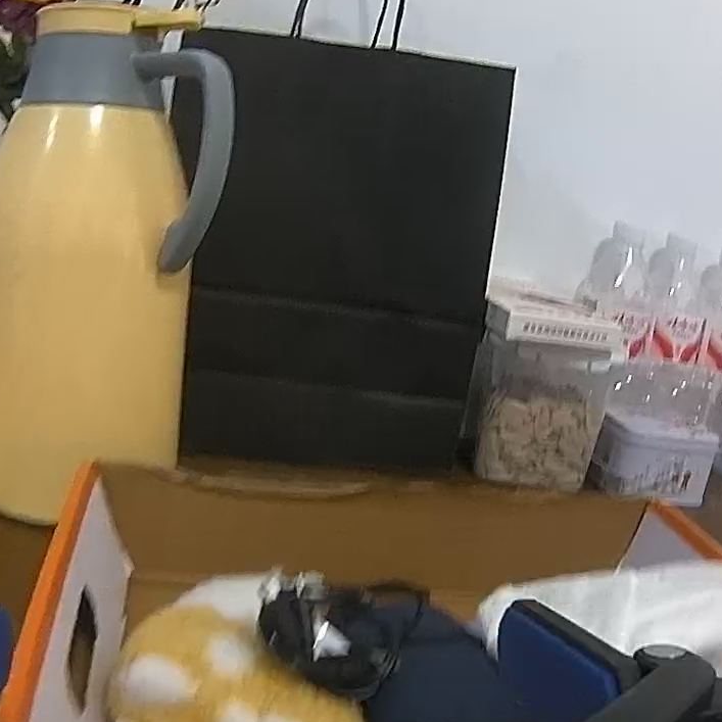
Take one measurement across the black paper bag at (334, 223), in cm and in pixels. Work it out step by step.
Physical span ≈ 32.2 cm
Endpoints: (314, 462), (350, 46)
Span in pixels = √((350 - 314)² + (462 - 46)²) = 418 px
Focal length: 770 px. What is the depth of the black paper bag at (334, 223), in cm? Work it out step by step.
Distance from the camera = focal length · physical span / span in pixels = 770 · 32.2 / 418 = 59.3 cm
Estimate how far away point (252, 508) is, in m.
0.39
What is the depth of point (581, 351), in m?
0.54
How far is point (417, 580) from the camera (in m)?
0.42
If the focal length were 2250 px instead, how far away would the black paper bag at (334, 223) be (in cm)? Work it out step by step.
Distance from the camera = focal length · physical span / span in pixels = 2250 · 32.2 / 418 = 173.3 cm
